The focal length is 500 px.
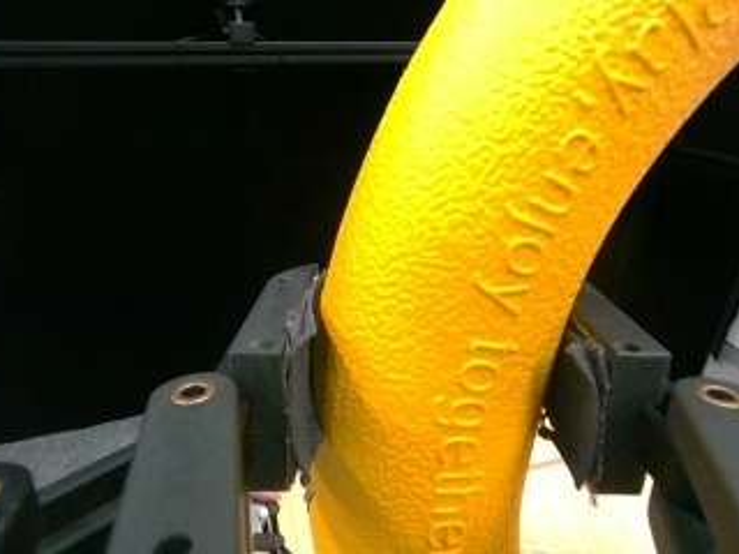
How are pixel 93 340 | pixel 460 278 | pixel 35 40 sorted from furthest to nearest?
pixel 93 340 → pixel 35 40 → pixel 460 278

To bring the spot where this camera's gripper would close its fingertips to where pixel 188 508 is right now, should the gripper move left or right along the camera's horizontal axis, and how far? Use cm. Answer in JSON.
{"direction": "left", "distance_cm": 3.0}

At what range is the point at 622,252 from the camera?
126.0 cm

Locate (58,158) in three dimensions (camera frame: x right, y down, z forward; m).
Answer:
(-0.591, -0.227, 0.965)

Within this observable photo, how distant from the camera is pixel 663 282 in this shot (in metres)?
1.28

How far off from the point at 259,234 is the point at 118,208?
295 millimetres

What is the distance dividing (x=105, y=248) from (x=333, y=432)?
1.15 m

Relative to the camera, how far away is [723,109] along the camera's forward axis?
110.2 centimetres

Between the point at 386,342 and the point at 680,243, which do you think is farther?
the point at 680,243

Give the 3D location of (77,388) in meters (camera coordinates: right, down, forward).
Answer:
(-0.705, 0.271, 1.226)

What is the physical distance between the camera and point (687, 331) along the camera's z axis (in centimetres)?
126.0

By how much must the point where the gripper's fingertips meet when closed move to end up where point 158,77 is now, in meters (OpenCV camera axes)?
(-0.407, -0.382, 0.835)

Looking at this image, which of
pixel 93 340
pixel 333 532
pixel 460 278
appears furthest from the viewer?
pixel 93 340

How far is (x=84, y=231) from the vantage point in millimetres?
1051

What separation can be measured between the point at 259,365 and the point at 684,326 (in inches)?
57.21

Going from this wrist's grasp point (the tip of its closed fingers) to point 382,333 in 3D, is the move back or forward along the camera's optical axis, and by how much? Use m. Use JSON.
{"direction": "back", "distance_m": 0.037}

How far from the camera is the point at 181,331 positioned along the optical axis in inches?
48.64

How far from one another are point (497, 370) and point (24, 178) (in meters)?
1.13

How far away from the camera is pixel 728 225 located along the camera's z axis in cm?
112.2

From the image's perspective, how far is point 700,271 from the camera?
3.924ft

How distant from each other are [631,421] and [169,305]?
4.039 ft

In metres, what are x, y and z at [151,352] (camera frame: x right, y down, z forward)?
(-0.533, 0.184, 1.239)

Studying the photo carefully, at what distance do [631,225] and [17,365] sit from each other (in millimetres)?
1485

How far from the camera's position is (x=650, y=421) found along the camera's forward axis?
7.0cm

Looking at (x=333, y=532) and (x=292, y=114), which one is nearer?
(x=333, y=532)

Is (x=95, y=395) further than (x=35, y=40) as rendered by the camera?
Yes

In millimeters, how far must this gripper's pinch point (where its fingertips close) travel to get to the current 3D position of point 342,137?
1059
